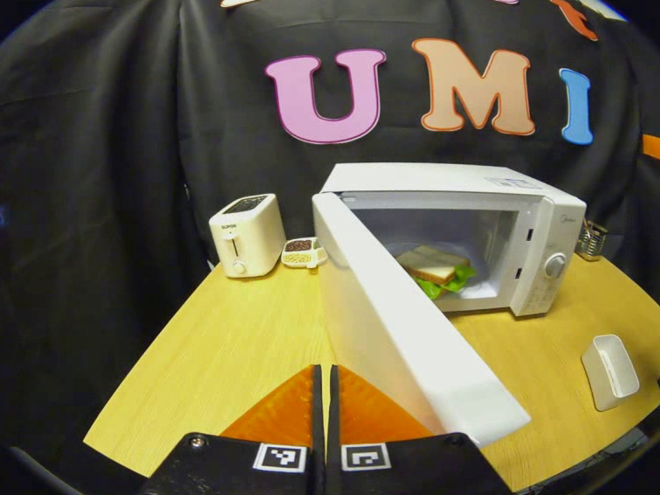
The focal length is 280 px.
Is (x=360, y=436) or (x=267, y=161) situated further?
(x=267, y=161)

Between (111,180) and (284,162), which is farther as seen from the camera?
(284,162)

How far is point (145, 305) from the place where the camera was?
58.8 centimetres

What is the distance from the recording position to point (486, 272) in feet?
1.491

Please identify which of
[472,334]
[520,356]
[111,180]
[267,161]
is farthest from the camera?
[267,161]

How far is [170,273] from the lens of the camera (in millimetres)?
676

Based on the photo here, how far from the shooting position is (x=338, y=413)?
93mm

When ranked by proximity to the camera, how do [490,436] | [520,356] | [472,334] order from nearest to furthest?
1. [490,436]
2. [520,356]
3. [472,334]

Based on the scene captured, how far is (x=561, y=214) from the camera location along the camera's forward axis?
0.948ft

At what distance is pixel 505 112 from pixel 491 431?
2.543ft

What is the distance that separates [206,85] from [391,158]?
562 mm

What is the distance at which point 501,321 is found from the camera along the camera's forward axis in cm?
40.2

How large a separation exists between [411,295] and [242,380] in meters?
0.289

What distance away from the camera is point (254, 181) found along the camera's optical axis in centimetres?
73.3

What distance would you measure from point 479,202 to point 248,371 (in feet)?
1.316

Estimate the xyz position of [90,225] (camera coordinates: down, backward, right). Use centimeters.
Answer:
(-5.7, -44.0, -52.2)

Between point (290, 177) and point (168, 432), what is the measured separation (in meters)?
0.690

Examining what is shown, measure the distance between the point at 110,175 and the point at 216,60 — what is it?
45.0 cm

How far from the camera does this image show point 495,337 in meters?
0.370

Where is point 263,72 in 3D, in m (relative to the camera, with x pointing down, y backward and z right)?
(-0.522, -0.580, -0.172)

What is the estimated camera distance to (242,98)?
61.9 cm

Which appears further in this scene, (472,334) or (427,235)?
(427,235)

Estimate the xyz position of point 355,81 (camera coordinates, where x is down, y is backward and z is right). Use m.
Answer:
(-0.462, -0.571, 0.065)
